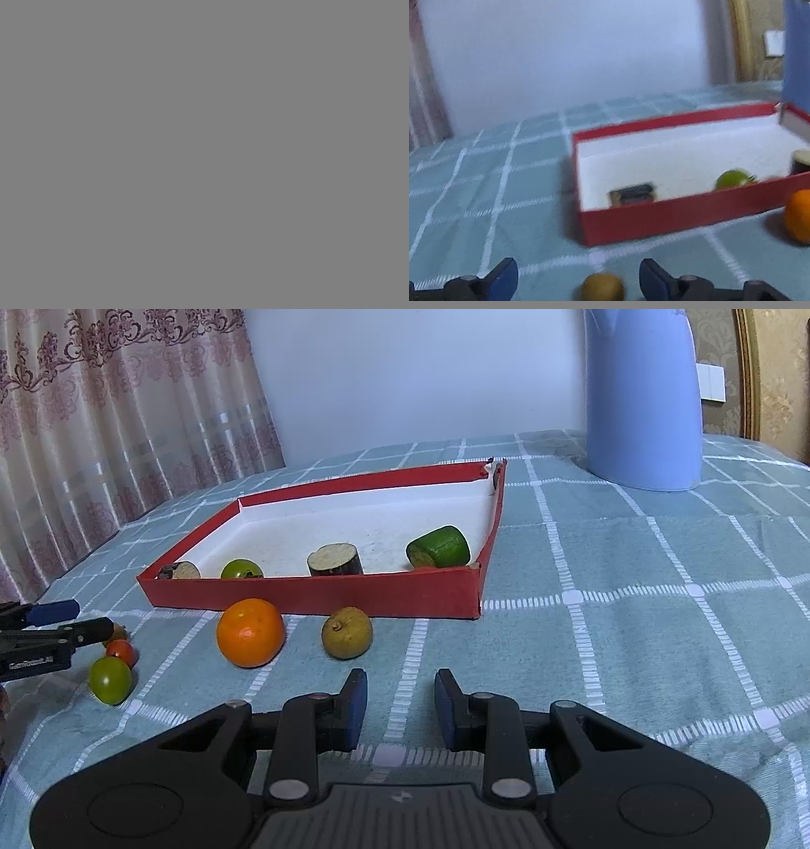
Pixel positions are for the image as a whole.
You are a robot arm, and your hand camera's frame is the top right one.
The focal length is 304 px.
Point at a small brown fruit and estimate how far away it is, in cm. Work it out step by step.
Pixel: (602, 293)
Opposite edges: (578, 294), (625, 294)
Size in pixels = 625 - 578 = 47 px
Physical size ≈ 2.8 cm
Distance from the camera = focal length · physical size / size in pixels = 304 · 2.8 / 47 = 18.1 cm
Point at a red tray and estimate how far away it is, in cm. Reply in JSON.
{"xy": [708, 214], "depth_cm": 21.9}
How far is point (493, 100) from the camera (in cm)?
119.1
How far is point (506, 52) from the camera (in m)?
1.087
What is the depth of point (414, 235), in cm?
29.3
